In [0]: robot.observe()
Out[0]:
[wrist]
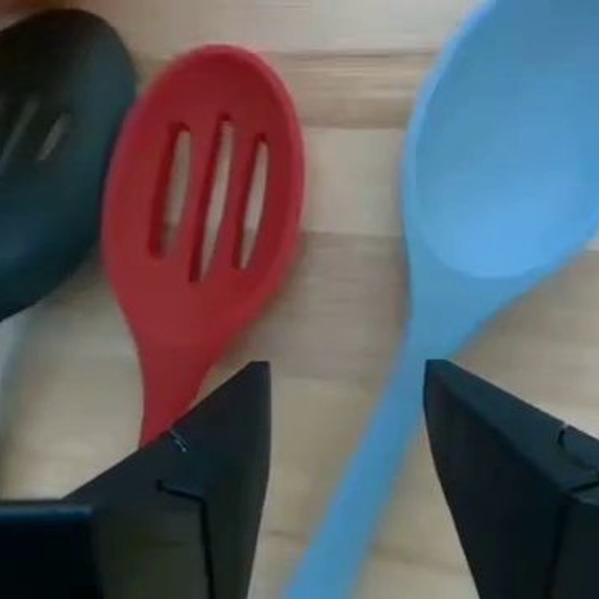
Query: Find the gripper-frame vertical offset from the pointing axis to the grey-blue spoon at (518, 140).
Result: 4.4 cm up
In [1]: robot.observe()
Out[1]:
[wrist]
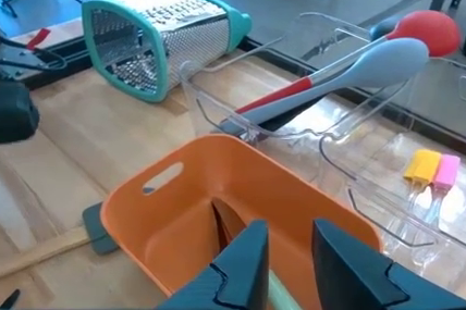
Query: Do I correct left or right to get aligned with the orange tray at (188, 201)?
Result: left
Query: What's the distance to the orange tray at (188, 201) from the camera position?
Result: 37.0 cm
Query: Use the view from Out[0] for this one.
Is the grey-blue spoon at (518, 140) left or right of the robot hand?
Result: right
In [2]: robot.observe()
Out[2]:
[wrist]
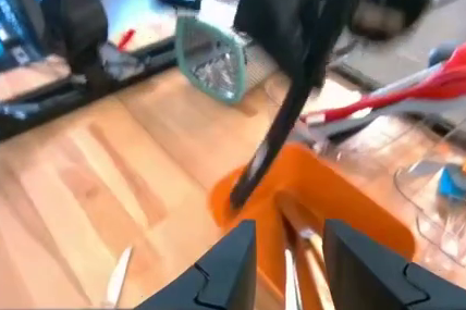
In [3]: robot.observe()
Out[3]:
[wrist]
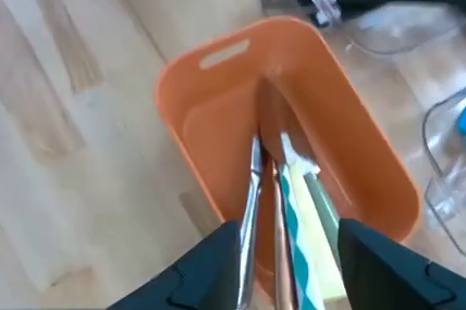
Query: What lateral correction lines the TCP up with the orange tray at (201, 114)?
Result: 6.7 cm left
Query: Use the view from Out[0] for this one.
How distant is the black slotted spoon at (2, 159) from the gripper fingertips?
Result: 11.7 cm
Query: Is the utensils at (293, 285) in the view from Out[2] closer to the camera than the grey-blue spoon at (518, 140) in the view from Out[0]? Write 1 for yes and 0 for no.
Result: 0
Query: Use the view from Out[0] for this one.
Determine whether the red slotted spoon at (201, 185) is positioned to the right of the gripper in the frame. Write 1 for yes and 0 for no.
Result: 0
